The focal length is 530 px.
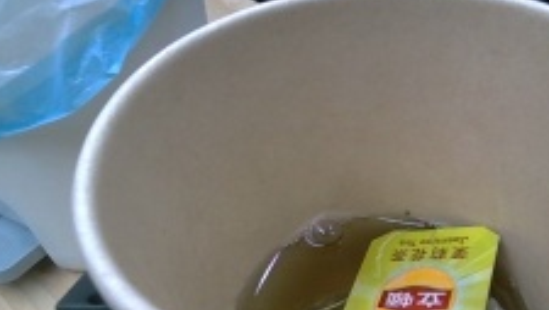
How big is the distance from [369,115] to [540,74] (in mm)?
36

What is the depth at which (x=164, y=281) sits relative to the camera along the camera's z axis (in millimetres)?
81

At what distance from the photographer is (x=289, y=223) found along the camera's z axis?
0.412ft

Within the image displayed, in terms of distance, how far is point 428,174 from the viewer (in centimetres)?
11.8

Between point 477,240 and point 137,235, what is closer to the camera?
point 137,235

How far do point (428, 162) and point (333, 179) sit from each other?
0.073ft

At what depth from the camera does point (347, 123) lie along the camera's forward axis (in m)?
0.112

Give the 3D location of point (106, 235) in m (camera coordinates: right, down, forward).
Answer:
(-0.020, 0.010, 0.065)

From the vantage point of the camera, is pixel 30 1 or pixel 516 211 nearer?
pixel 516 211

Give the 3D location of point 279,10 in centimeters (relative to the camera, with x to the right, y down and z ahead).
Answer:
(0.1, -2.5, 9.4)

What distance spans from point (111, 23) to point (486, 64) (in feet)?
0.683

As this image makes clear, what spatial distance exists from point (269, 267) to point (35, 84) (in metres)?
0.184

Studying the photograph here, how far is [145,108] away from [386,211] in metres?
0.072

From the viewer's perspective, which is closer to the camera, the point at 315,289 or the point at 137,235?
the point at 137,235

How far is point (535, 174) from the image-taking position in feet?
0.295

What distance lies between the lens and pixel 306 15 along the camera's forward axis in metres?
0.095

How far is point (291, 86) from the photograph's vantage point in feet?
0.332

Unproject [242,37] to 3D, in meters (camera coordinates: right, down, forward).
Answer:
(-0.005, -0.020, 0.092)

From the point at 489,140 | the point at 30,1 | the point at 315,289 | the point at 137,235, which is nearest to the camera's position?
the point at 137,235

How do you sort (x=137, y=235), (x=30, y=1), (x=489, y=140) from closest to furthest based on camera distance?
(x=137, y=235)
(x=489, y=140)
(x=30, y=1)

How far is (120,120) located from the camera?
0.255 ft

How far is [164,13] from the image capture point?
0.319 meters

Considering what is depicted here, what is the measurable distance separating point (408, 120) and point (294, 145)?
0.080 ft
